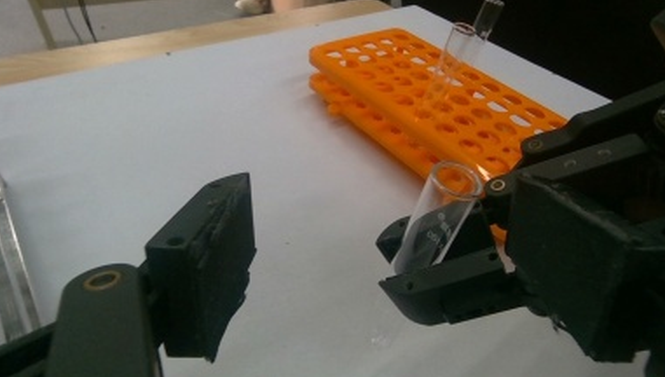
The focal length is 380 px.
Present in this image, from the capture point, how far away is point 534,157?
13.8 centimetres

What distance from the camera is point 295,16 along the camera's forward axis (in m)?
0.564

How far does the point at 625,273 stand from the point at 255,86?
362mm

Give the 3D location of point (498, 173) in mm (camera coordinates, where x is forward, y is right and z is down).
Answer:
(245, 109, -10)

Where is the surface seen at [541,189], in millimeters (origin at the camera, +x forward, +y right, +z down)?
(80, 45, 0)

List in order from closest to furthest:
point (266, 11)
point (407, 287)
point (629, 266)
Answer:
point (629, 266) < point (407, 287) < point (266, 11)

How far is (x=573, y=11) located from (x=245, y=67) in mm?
857

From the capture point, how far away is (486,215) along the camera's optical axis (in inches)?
5.37

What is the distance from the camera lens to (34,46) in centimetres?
168.2

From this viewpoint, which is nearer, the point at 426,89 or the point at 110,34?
the point at 426,89

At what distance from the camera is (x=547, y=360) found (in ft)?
0.679

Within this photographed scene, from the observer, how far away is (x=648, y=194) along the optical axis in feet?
0.396

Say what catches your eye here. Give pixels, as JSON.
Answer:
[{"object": "clear tube", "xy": [470, 42]}]

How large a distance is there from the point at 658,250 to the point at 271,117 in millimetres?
316

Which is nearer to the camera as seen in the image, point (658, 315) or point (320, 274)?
point (658, 315)

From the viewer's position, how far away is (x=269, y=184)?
0.940 feet

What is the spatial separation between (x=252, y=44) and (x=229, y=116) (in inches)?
5.74

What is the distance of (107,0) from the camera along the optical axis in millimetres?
1265
